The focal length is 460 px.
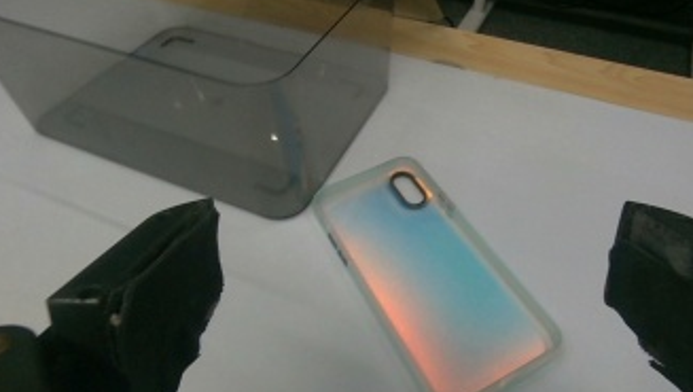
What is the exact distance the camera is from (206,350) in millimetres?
227

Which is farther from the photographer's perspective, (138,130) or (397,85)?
(397,85)

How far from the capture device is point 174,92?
0.750 feet

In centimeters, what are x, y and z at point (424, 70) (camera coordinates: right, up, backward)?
(6.5, 10.4, -38.0)

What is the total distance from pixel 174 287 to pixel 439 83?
1.075ft

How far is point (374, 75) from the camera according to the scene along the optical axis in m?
0.319

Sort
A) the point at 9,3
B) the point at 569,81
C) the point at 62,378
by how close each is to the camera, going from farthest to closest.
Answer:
1. the point at 569,81
2. the point at 9,3
3. the point at 62,378

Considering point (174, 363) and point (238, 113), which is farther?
point (238, 113)

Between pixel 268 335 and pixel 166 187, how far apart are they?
0.127 m

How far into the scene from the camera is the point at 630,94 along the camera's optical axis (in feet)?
1.264

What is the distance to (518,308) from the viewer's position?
0.769ft

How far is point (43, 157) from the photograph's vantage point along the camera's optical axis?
322 millimetres

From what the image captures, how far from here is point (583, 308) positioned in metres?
0.233

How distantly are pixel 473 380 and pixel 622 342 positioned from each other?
0.078m

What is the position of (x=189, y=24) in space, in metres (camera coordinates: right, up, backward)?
(-0.147, 0.162, -0.440)

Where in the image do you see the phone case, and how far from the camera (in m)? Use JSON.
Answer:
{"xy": [437, 284], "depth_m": 0.246}

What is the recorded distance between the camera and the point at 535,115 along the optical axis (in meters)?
0.338
